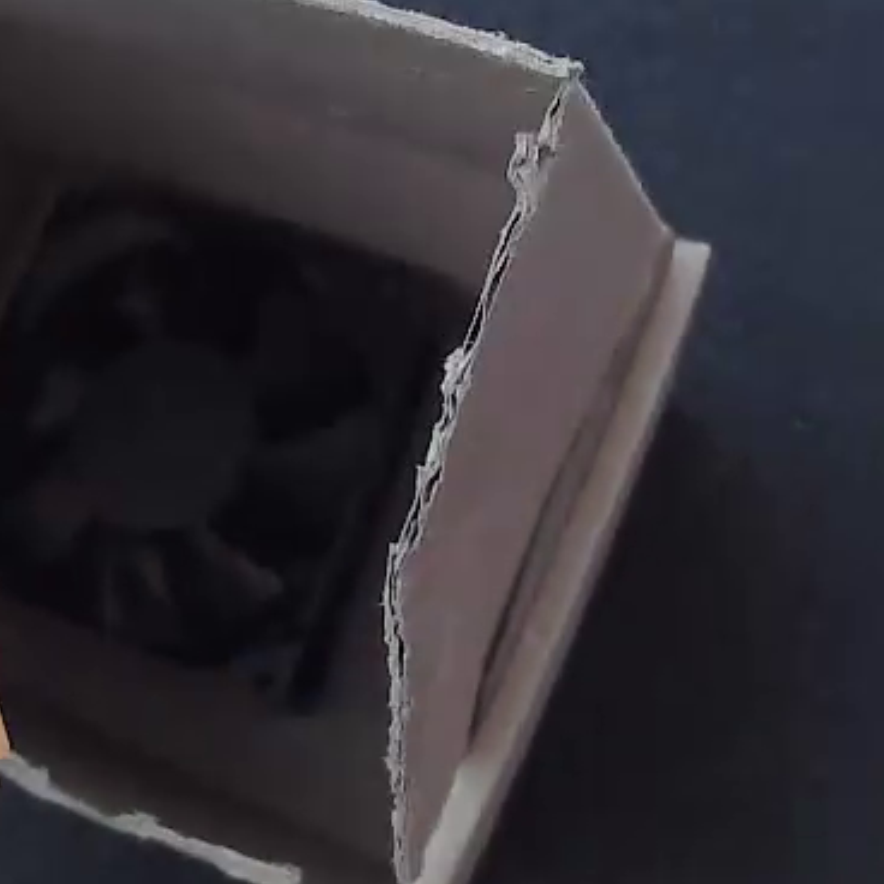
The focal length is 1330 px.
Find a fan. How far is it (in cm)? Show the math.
Position in the image: (190, 419)
Opposite edges: (110, 634), (263, 224)
Apparent size = √((263 - 110)² + (634 - 224)²) = 438 px
Physical size ≈ 9.8 cm
Depth = focal length × physical size / apparent size = 1330 × 9.8 / 438 = 29.8 cm
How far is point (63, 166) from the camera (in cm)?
31.3
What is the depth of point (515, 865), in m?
0.278
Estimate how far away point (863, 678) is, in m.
0.282
